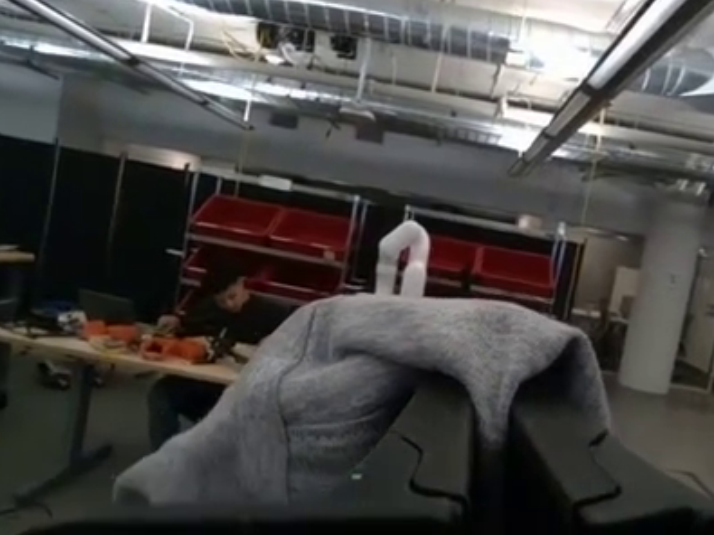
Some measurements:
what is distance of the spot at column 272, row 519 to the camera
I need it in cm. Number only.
3.7
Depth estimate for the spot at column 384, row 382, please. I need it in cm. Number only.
10.1
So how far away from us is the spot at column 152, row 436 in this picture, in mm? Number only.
3444
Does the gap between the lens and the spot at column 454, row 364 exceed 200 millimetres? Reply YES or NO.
NO
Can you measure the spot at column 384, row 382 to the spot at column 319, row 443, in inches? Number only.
0.7
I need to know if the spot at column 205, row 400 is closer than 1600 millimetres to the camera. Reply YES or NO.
NO
